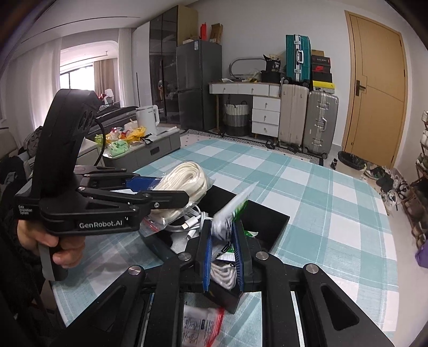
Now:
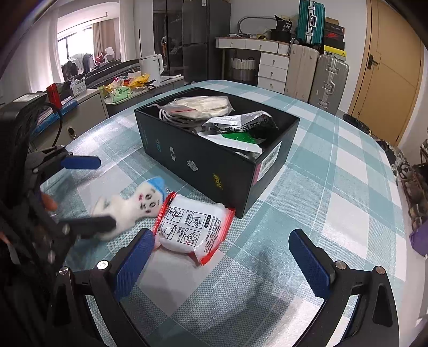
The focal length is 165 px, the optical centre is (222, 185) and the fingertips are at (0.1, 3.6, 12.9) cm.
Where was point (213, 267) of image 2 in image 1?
out of view
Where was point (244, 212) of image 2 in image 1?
[236, 309]
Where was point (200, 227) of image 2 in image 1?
[198, 329]
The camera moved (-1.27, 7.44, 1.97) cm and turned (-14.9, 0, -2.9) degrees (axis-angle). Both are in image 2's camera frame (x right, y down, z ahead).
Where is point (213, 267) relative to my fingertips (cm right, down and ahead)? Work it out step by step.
Same point in image 1: out of view, so can't triangulate
Depth ≈ 12.9 cm
Right of the camera ≈ -0.7 cm
Down from the camera ≈ 7.1 cm
From the fingertips = (right, down, depth) - fingertips = (-0.7, 7.1, 12.9) - (0.1, 3.6, 12.9) = (-0.8, 3.5, 0.0) cm
Is that point where the fingertips would close? no
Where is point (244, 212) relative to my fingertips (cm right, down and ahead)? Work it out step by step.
Same point in image 1: (236, 309)
Lens distortion: too large to triangulate
Depth ≈ 15.5 cm
Right of the camera = (x - centre x) * depth / focal length = (244 - 222) * 15.5 / 165 = 2.1 cm
Down from the camera = (y - centre y) * depth / focal length = (212 - 185) * 15.5 / 165 = 2.5 cm
From the fingertips = (right, down, depth) - fingertips = (2.1, 2.5, 15.5) - (0.1, 3.6, 12.9) = (2.0, -1.1, 2.6) cm
Is that point where the fingertips would close? no
